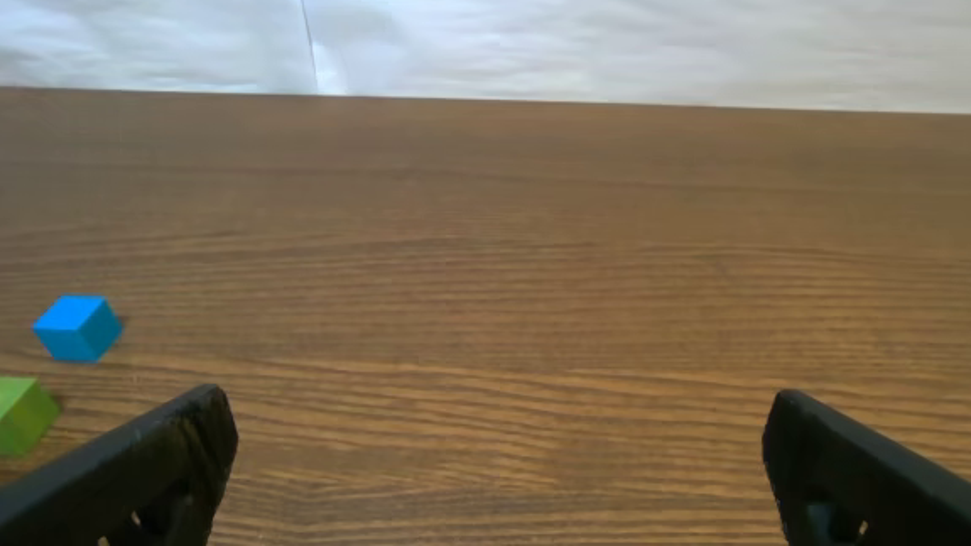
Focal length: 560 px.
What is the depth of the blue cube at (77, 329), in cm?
29.9
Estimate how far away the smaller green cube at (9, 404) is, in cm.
26.5
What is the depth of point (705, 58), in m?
0.581
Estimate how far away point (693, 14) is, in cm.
55.5
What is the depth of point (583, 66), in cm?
59.4
